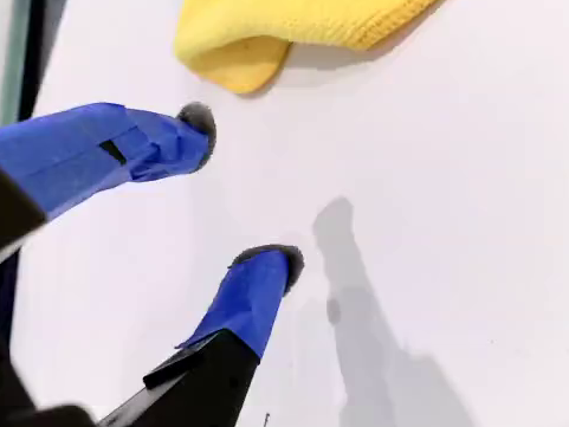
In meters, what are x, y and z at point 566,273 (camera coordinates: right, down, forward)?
(0.057, 0.012, 0.105)

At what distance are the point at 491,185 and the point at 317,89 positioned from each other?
0.078m

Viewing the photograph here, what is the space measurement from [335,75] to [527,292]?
93mm

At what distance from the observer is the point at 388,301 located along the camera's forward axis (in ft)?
0.468

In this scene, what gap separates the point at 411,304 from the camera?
0.136 m

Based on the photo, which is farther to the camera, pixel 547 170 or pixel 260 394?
pixel 260 394

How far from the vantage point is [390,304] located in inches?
5.58

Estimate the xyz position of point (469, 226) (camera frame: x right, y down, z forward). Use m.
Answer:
(0.044, 0.003, 0.124)

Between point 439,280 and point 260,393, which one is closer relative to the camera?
point 439,280

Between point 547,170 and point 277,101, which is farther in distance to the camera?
point 277,101

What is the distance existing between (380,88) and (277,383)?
0.102m

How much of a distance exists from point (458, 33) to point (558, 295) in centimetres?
6.9

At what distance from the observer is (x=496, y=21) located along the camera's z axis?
124 mm

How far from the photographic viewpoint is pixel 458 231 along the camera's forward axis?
0.415 ft

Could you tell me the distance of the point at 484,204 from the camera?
121 mm

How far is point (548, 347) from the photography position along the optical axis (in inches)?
4.24

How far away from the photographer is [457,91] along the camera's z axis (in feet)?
0.429

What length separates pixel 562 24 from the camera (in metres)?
0.110

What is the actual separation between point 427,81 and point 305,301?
7.8cm

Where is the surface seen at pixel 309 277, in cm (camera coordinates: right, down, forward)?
(0.8, 2.0, 17.2)
